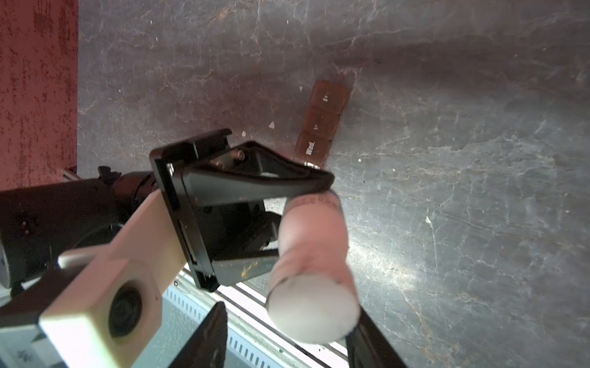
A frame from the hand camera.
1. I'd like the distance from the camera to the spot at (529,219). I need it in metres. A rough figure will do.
0.23
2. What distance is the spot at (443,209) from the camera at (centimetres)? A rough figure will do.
26
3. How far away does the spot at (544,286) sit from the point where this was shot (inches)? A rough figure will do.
9
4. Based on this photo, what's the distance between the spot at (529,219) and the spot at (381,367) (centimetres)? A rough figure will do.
26
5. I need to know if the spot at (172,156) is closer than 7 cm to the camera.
no
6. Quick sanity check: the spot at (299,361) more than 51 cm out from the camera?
no
